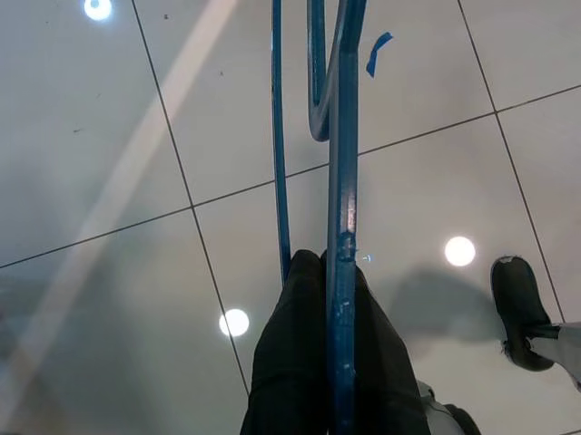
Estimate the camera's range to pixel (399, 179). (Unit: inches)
23.6in
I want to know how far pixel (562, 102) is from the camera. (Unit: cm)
59.2cm
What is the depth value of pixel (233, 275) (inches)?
24.5in
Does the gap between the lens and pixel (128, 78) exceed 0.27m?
yep
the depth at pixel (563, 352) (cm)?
45.4cm
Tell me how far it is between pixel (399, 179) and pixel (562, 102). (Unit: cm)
29.1cm
